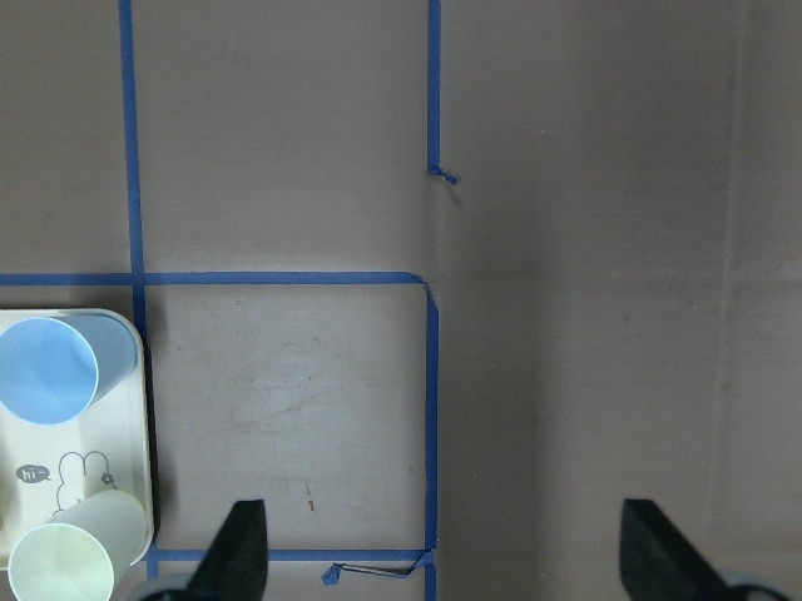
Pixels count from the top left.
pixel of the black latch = No black latch in this image.
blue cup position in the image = 50,371
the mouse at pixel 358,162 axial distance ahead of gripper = Not visible.
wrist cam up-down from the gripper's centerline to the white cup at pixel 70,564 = Down by 0.185 meters.
